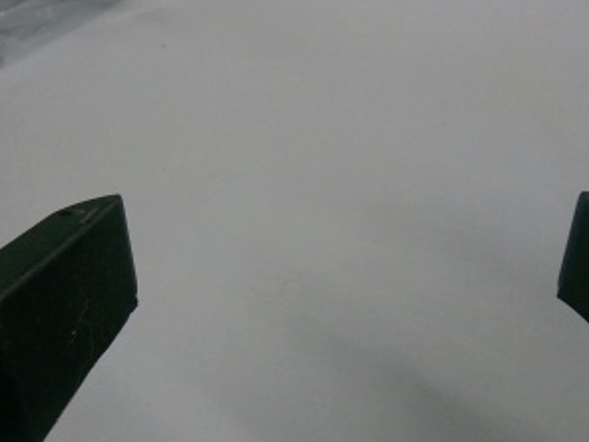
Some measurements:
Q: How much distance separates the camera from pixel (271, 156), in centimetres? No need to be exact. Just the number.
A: 22
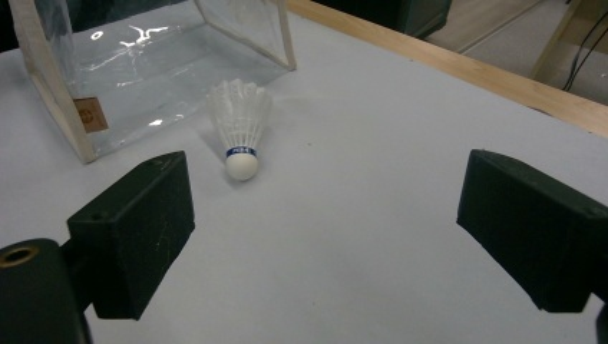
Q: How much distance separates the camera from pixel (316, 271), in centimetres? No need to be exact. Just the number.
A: 21
